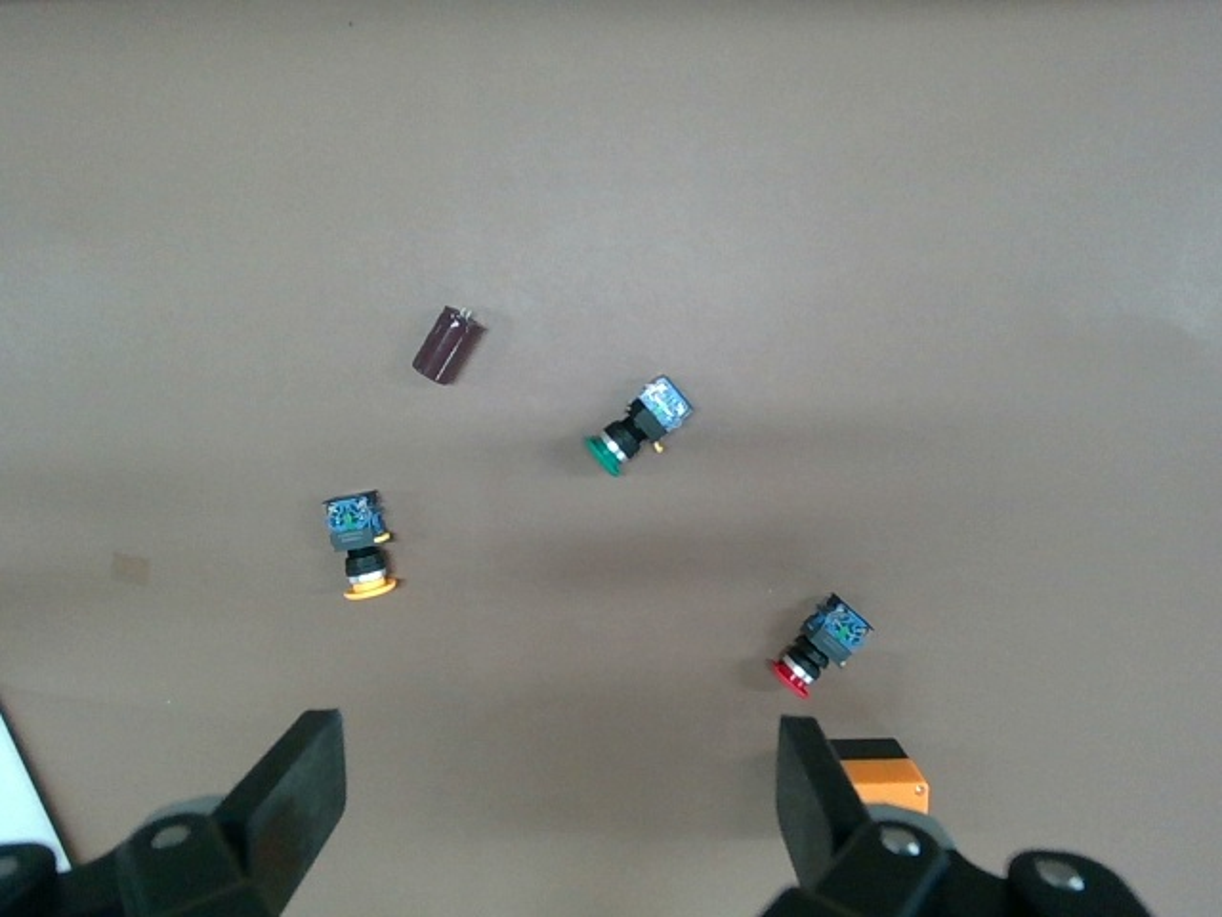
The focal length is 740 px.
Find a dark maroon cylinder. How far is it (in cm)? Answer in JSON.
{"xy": [443, 354], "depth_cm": 53.2}
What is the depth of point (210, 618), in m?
0.597
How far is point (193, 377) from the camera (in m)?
0.565
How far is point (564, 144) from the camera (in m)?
0.531
